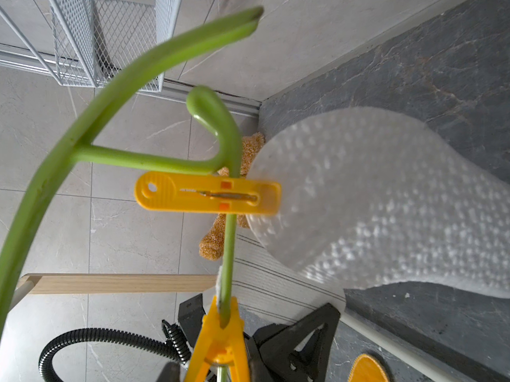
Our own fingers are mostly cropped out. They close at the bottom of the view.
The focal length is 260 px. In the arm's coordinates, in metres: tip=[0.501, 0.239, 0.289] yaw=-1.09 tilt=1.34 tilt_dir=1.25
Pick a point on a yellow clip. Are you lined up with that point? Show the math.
Yellow clip: at (216, 346)
Where the gripper would land if lowered straight down: (219, 374)
Error right in the picture ≈ -0.011 m
Error up in the picture ≈ 0.008 m
Picture right, in the arm's axes = (cos(yaw), sin(yaw)) = (cos(-1.09), sin(-1.09)) = (0.462, -0.887)
Picture up, in the arm's axes = (-sin(yaw), cos(yaw)) = (0.887, 0.462)
Move = error right · picture right + error up · picture up = -0.011 · (0.462, -0.887) + 0.008 · (0.887, 0.462) = (0.002, 0.013) m
Target = tip + move = (0.501, 0.239) + (0.002, 0.013) = (0.503, 0.252) m
Distance to move = √(0.002² + 0.013²) = 0.013 m
Lined up (within 0.02 m)? 0.013 < 0.02, so yes
